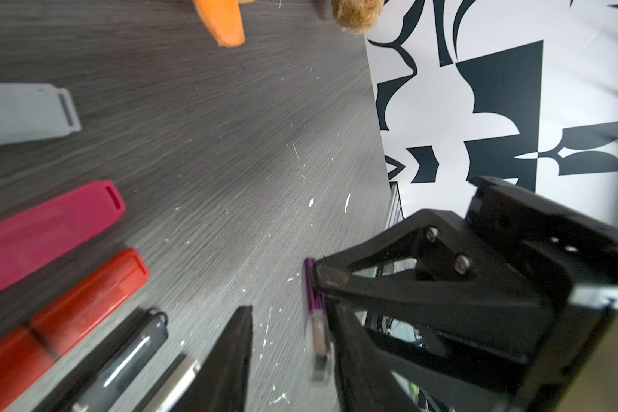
Q: Straight-line distance, gripper fingertips to the red drive at <51, 324>?
[A] 39 mm
[B] 83 mm
A: [B]
Q: Find the left/right offset of the pink drive at <20, 251> relative to the tips of the gripper.
[A] right by 88 mm
[B] left by 88 mm
A: [B]
Q: Tell me the up/down offset of the pink drive at <20, 251> relative to the end effector's line of sight in the wrist image.
[A] down by 32 mm
[B] up by 32 mm
A: [B]
